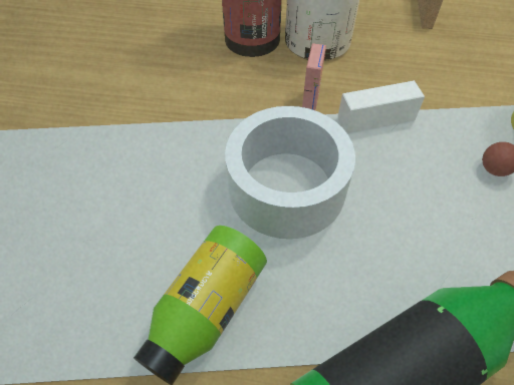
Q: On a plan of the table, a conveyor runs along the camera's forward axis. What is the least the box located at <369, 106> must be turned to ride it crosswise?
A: approx. 14 degrees
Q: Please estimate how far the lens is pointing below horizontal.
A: approx. 56 degrees
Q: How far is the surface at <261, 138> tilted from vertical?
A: approx. 0 degrees
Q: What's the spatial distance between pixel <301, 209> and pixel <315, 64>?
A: approx. 14.4 cm
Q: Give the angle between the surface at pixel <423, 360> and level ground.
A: approx. 4 degrees
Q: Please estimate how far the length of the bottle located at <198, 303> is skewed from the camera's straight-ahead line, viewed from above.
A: approx. 32 degrees
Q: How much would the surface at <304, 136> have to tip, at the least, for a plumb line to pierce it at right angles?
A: approx. 90 degrees
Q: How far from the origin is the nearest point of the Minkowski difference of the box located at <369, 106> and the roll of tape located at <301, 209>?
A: approx. 3.4 cm
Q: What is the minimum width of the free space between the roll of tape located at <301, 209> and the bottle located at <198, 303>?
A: approx. 2.9 cm
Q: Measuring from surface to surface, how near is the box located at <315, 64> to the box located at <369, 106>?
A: approx. 2.2 cm
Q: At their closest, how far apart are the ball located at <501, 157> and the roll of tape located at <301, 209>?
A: approx. 12.1 cm
